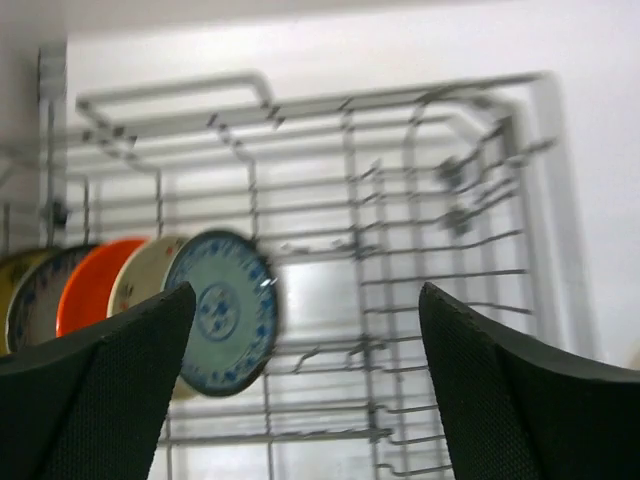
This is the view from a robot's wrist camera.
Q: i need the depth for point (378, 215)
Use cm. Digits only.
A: 44.8
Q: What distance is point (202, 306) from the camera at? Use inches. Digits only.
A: 13.7
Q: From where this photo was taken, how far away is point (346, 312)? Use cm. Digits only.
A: 43.9
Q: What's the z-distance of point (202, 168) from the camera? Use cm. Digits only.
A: 46.4
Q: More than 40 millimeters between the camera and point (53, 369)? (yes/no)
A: yes
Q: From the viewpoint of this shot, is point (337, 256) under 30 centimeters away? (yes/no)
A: no
